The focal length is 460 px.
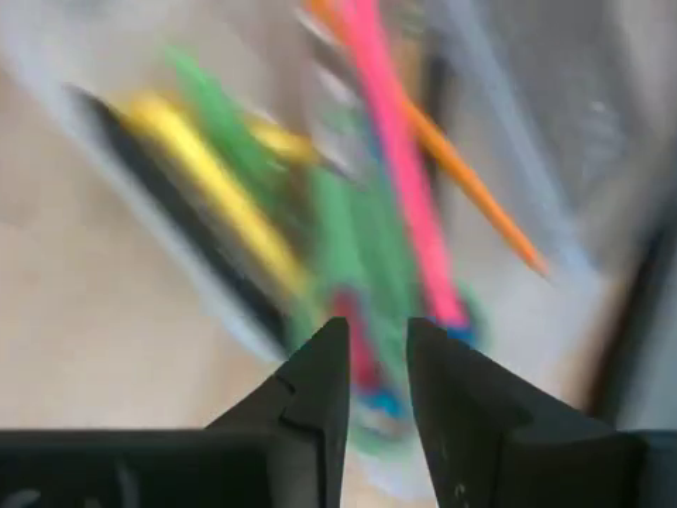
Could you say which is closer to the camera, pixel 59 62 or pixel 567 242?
pixel 59 62

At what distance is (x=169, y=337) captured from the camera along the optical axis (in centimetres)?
16.8

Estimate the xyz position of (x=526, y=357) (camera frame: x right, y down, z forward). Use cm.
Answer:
(10.3, 5.7, 25.0)

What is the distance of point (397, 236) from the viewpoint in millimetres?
157

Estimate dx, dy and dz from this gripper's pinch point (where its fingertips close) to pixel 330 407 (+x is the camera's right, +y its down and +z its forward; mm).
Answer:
(-11, 3, -43)

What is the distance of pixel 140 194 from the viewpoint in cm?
15.5

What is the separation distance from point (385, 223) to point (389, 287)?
0.022m

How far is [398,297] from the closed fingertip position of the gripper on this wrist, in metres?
0.052

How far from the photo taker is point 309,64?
17.5 centimetres

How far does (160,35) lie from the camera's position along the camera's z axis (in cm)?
15.3

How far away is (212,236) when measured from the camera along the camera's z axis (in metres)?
0.157

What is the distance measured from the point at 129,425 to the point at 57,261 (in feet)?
0.210

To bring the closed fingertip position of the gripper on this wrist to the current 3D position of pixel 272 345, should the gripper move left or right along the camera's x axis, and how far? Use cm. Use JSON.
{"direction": "left", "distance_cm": 3.5}

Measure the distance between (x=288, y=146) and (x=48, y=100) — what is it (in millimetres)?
76

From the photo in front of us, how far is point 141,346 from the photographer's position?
6.45 inches

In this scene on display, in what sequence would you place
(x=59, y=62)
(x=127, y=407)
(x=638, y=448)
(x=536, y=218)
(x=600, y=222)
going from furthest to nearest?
(x=600, y=222) > (x=536, y=218) > (x=127, y=407) > (x=59, y=62) > (x=638, y=448)

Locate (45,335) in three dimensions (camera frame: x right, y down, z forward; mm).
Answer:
(-97, 27, 150)

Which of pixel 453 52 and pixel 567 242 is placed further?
pixel 567 242

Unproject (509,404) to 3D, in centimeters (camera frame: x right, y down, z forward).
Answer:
(2.5, 2.2, 6.5)

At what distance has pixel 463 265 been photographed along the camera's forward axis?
0.220 metres

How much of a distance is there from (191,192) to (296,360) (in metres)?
0.091

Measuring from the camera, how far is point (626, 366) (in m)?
0.271

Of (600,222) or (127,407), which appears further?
(600,222)

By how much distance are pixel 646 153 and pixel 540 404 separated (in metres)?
0.269

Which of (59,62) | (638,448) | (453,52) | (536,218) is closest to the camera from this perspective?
(638,448)

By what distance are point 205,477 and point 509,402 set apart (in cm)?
4.6

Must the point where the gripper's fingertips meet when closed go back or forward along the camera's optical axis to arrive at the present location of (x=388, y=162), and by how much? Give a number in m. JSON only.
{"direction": "forward", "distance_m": 0.046}
